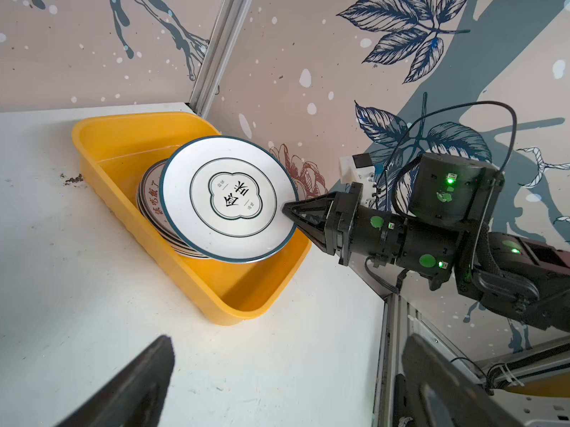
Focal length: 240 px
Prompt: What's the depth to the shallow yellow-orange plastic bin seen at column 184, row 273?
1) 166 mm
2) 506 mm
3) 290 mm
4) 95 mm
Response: 3) 290 mm

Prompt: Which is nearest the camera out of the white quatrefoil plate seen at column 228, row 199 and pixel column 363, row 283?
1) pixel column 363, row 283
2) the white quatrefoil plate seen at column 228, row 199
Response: 2) the white quatrefoil plate seen at column 228, row 199

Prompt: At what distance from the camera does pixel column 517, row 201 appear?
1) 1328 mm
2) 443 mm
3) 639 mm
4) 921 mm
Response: 2) 443 mm

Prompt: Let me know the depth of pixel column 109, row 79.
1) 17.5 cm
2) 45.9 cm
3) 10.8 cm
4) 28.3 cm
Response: 2) 45.9 cm

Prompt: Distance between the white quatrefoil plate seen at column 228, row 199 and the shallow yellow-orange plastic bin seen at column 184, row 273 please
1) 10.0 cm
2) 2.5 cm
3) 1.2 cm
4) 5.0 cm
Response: 1) 10.0 cm

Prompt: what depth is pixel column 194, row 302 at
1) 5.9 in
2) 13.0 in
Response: 2) 13.0 in

